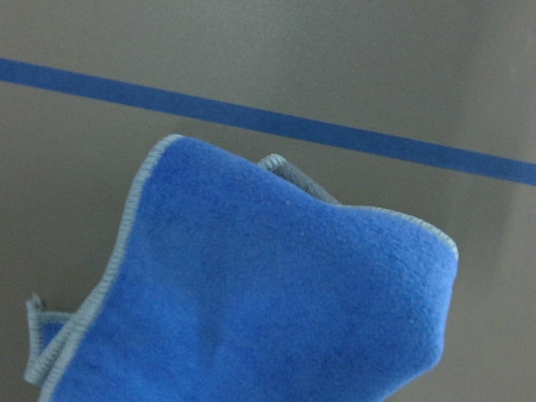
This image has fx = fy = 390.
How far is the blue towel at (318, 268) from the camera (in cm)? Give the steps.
Actual span: about 13.8 cm
Endpoints: (106, 268), (456, 268)
Span in the image = 456 - 106 = 350 px
Distance from the camera = focal length * actual span / span in the image = 390 * 13.8 / 350 = 15.4 cm
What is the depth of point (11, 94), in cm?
17.9
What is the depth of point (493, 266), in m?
0.191
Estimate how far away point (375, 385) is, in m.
0.144
